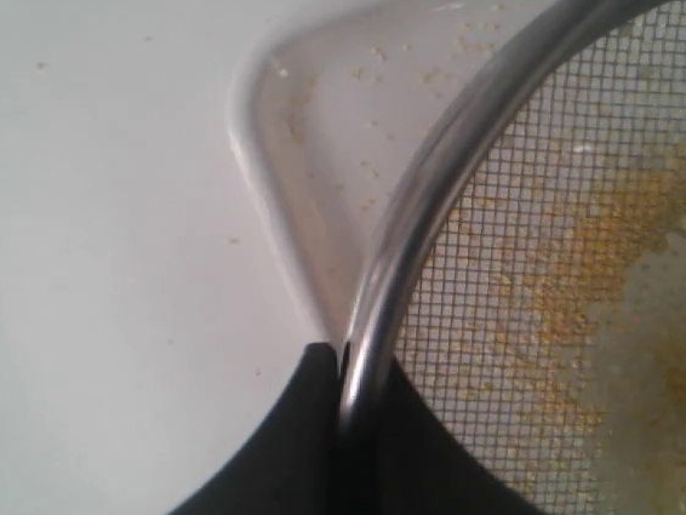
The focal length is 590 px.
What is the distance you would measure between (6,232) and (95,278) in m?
0.028

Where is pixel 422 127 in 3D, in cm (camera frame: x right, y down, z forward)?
(2.6, -4.3, 19.7)

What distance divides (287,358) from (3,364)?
0.281 feet

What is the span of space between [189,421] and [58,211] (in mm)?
77

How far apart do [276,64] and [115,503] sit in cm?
14.7

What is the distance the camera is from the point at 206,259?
190 mm

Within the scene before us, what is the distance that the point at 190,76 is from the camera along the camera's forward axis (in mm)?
183

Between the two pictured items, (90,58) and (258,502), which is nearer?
(258,502)

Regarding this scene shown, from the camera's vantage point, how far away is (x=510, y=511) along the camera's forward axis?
66 mm

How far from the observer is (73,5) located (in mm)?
175

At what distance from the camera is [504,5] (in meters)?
0.197

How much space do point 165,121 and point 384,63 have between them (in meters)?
0.072

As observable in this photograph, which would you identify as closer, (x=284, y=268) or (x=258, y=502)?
(x=258, y=502)

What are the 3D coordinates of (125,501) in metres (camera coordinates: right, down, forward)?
(-0.069, 0.077, 0.195)

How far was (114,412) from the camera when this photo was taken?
0.626 ft

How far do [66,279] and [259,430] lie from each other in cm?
12.3

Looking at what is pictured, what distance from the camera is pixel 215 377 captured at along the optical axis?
0.641 ft

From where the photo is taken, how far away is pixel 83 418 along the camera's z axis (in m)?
0.189

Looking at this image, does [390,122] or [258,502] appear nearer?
[258,502]

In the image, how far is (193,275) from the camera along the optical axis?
190 millimetres

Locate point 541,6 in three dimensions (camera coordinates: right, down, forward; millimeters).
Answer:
(67, -85, 200)
